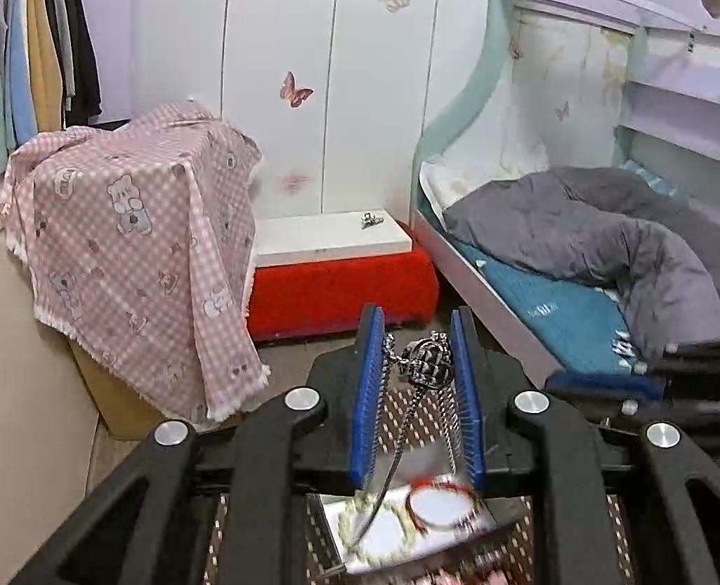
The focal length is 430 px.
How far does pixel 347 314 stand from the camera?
61.94 inches

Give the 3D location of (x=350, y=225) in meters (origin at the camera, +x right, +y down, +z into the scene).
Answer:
(-0.038, -0.254, 1.633)

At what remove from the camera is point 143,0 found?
1.109 metres

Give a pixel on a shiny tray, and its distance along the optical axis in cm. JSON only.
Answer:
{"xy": [338, 540], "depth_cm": 32.4}

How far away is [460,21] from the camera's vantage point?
1415mm

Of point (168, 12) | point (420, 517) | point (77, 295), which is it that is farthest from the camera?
point (168, 12)

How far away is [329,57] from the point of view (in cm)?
140.3

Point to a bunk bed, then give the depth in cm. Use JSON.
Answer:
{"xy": [523, 324], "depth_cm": 110.1}

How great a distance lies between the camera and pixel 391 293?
157.3 centimetres

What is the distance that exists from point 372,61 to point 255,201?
2.288ft

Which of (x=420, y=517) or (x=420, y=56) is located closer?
(x=420, y=517)

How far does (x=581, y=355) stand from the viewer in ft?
3.100

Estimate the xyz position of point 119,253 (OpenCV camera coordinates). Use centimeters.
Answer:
(-53.7, -6.3, 85.7)

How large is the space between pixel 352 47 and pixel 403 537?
5.026 ft

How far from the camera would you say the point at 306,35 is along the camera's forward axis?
1.337 m

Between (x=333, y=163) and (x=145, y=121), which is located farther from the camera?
(x=333, y=163)

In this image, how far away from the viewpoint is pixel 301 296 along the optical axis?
1483mm

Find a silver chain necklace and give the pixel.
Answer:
(425, 365)

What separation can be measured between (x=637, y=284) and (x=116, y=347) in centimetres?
136.9

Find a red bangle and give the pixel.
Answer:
(444, 501)

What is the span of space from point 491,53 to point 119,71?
1.429m
